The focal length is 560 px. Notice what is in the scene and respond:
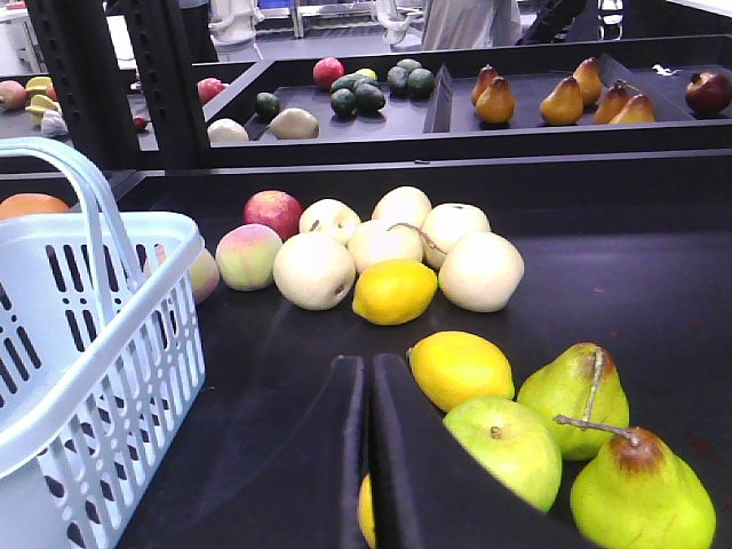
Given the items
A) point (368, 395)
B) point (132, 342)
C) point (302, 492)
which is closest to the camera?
point (302, 492)

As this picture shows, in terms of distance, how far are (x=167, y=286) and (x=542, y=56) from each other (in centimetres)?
134.1

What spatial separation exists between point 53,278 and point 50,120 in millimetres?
930

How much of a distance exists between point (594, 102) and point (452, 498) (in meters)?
1.267

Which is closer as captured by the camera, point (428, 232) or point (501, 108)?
point (428, 232)

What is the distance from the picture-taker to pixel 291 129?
1048mm

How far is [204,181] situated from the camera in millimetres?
821

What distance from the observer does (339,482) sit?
7.2 cm

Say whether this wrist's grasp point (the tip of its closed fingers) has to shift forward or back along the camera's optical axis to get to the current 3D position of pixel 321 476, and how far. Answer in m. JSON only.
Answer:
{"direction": "back", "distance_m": 0.047}

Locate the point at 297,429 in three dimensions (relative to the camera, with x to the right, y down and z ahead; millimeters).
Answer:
(-10, 27, 87)

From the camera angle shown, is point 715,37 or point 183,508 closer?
point 183,508

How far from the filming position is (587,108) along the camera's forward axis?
3.843 feet

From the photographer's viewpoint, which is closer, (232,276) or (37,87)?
(232,276)

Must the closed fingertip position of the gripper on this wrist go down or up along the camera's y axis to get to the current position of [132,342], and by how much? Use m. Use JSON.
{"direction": "down", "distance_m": 0.025}

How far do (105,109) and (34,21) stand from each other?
142 millimetres

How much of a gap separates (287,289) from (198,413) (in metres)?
0.155

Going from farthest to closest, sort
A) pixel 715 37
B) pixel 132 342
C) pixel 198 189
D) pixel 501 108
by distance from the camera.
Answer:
pixel 715 37 > pixel 501 108 > pixel 198 189 > pixel 132 342

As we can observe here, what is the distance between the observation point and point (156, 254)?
0.494m

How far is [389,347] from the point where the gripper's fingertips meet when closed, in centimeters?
43.5

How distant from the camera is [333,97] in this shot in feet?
4.142

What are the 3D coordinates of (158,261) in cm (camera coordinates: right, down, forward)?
(-17.7, 0.4, 49.2)

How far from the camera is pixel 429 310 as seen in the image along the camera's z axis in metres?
0.597

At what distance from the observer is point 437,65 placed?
4.900 ft

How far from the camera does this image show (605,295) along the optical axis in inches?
23.63

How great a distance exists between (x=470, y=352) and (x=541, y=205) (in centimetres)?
41.6

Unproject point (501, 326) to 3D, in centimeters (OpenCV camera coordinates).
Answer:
(13.8, 7.0, 56.6)

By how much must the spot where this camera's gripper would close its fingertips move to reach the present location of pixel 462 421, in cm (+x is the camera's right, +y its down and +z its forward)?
(6.5, 7.7, 24.9)
